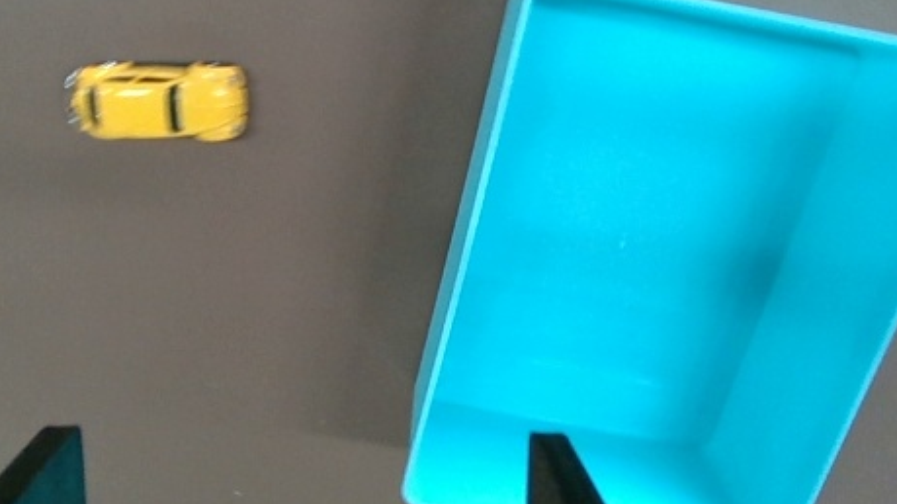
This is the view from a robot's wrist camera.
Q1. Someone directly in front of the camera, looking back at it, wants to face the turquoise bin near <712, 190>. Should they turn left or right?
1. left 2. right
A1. 1

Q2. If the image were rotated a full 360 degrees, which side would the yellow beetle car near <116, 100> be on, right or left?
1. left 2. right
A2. 1

